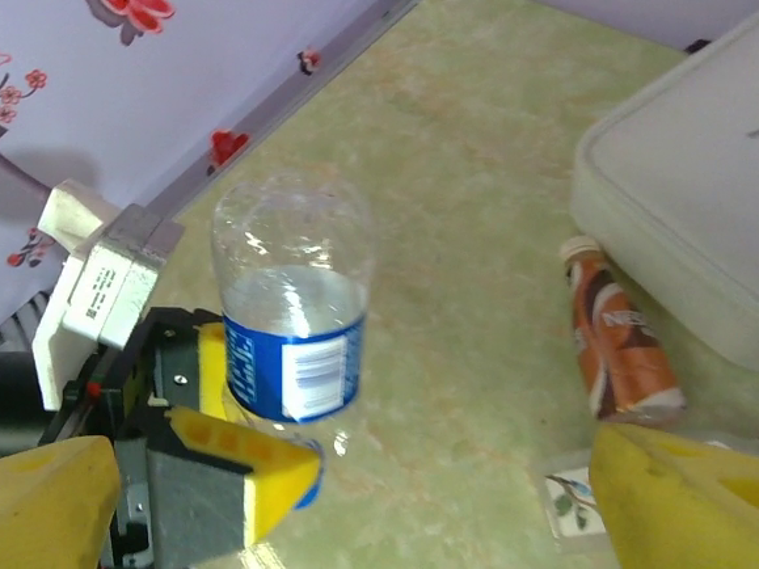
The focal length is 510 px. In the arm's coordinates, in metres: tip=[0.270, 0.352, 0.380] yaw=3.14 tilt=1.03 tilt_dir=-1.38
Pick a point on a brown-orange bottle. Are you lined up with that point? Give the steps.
Brown-orange bottle: pixel (622, 346)
Going straight down, the gripper lands at: (508, 545)
Gap right in the image ≈ 0.108 m
Gap up in the image ≈ 0.119 m
Image right, in the arm's axes = (cos(yaw), sin(yaw)) = (cos(3.14), sin(3.14)) = (-1.000, 0.002)
Image up, in the arm's axes = (-sin(yaw), cos(yaw)) = (-0.002, -1.000)
Move = gap right × image right + gap up × image up = 0.108 × (-1.000, 0.002) + 0.119 × (-0.002, -1.000) = (-0.108, -0.119) m
Target = tip + move = (0.270, 0.352) + (-0.108, -0.119) = (0.162, 0.233) m
Length of the move = √((-0.108)² + (-0.119)²) = 0.161 m
Lined up (within 0.02 m)? 0.161 ≥ 0.02, so no
